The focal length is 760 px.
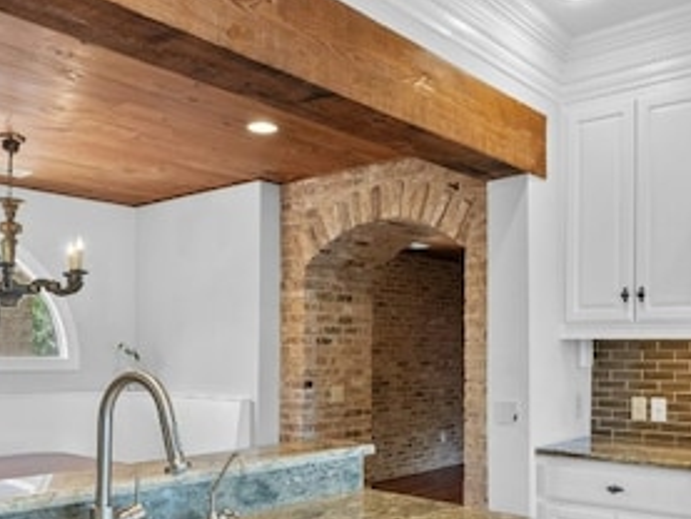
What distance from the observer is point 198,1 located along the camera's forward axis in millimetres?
1924

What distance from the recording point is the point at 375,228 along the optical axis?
4.50m

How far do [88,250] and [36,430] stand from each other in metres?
1.33

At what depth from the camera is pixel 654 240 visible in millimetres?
3215

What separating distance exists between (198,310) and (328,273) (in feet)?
3.35

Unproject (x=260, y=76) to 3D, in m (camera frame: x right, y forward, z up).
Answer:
(-0.23, 2.16, 0.49)

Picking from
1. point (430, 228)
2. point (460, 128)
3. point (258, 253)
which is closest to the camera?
point (460, 128)

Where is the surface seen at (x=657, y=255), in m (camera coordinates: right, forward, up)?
(1.32, 3.20, 0.01)

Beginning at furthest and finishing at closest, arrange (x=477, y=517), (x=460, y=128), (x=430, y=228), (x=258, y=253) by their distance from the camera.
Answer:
(x=258, y=253)
(x=430, y=228)
(x=460, y=128)
(x=477, y=517)

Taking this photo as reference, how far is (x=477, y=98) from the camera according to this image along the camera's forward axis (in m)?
2.99

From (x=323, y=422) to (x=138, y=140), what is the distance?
1965 millimetres

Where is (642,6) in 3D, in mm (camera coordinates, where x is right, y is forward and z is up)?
(1189, 3132, 995)

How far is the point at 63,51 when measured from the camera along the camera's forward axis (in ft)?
9.53

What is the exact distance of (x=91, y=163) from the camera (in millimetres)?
4652

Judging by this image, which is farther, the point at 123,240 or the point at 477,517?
the point at 123,240

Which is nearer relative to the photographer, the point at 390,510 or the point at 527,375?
the point at 390,510

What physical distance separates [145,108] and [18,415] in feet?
9.12

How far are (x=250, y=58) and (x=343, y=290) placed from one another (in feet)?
9.79

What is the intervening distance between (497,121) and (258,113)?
1097 mm

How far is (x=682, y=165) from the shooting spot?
317 cm

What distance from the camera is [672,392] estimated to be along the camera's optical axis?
3.46 metres

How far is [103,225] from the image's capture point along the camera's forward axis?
5.78 m

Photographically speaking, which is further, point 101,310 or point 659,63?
point 101,310
